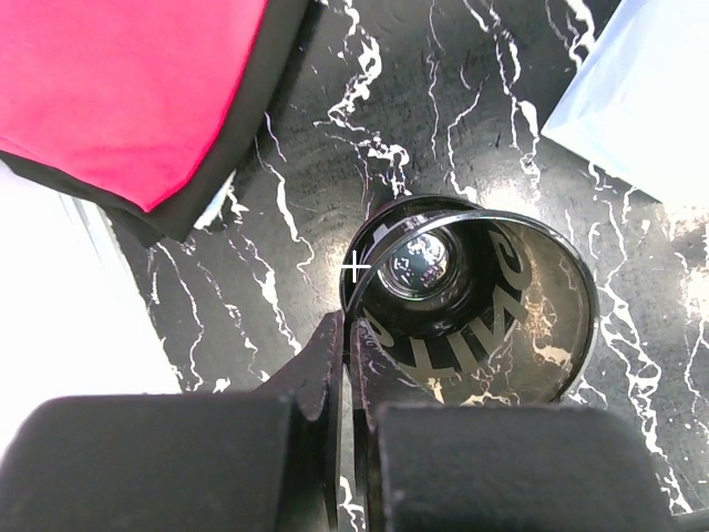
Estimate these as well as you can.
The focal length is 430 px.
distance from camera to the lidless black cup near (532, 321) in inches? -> 7.2 inches
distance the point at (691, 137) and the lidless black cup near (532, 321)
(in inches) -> 4.8 inches
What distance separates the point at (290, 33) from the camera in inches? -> 11.8 inches
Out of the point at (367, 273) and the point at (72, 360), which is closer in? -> The point at (367, 273)
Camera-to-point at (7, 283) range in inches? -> 12.7 inches
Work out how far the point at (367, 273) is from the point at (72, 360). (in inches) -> 13.1 inches
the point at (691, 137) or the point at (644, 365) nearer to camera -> The point at (691, 137)
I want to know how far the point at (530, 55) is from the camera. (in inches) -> 12.3 inches
